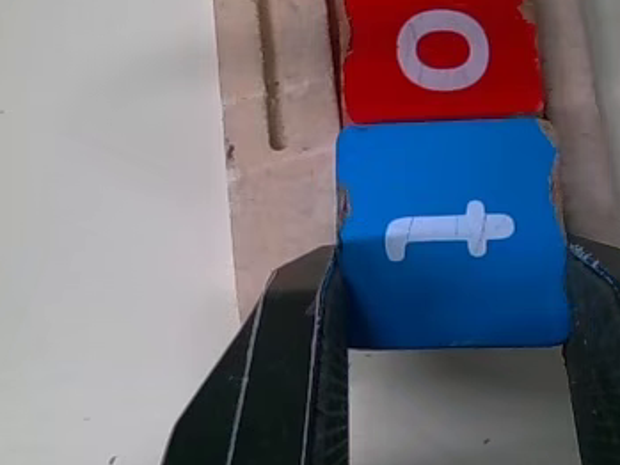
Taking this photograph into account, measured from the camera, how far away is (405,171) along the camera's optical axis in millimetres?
93

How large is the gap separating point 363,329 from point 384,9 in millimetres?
50

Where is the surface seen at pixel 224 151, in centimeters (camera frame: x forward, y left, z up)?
(12.4, 1.5, 1.4)

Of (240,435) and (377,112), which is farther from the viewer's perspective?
(377,112)

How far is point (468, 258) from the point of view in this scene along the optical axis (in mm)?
90

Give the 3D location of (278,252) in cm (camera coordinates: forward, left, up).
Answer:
(11.6, 0.5, -0.3)

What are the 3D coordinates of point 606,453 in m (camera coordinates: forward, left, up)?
(0.073, -0.032, -0.024)

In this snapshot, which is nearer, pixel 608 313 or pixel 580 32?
pixel 608 313

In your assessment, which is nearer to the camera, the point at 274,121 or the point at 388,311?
the point at 388,311

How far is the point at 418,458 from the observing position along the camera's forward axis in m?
0.106

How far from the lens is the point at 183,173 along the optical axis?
4.87 inches

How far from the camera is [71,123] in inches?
5.02

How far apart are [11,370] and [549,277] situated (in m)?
0.088

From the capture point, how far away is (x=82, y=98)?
0.420 feet

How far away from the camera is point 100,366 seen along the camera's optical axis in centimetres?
12.0

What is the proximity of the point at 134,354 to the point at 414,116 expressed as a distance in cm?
6.0

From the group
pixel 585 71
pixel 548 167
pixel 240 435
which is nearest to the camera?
pixel 240 435

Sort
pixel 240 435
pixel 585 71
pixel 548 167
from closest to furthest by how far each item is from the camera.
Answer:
pixel 240 435 < pixel 548 167 < pixel 585 71

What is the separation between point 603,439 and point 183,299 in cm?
7.1

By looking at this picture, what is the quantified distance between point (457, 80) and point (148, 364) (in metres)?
0.068

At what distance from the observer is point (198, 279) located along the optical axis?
0.395 feet

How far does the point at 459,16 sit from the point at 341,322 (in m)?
0.052

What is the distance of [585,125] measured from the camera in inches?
4.46
